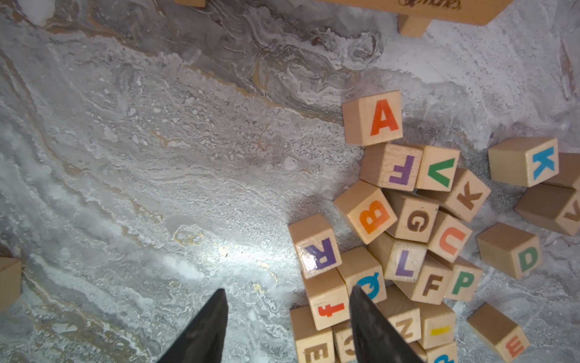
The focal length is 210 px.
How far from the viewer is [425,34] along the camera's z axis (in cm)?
16.2

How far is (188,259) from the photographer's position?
6.48 inches

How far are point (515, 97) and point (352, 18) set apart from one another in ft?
0.540

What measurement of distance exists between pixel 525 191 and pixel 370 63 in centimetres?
20.0

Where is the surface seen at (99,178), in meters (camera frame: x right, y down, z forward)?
(-0.132, -0.002, 0.144)

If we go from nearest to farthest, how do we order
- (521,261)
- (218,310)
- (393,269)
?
(218,310), (393,269), (521,261)

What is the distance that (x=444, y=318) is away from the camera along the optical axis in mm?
179

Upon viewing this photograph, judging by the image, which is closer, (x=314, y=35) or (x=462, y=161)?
(x=314, y=35)

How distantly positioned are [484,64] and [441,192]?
110 millimetres

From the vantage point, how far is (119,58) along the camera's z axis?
133 millimetres

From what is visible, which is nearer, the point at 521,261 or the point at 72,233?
the point at 72,233

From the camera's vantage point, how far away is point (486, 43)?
0.562 feet

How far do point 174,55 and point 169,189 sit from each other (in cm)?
8.6

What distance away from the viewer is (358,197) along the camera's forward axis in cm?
15.4

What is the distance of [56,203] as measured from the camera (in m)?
0.143

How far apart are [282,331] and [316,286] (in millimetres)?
64

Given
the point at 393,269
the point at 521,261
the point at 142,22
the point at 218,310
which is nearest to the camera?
the point at 218,310

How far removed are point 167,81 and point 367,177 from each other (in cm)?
15.6

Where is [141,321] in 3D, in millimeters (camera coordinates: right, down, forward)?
(-119, 105, 167)

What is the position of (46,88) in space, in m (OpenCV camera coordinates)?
(-0.153, -0.055, 0.130)

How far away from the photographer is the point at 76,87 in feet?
0.433

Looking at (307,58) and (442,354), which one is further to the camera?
(442,354)

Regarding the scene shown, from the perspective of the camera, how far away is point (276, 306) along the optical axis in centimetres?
18.5
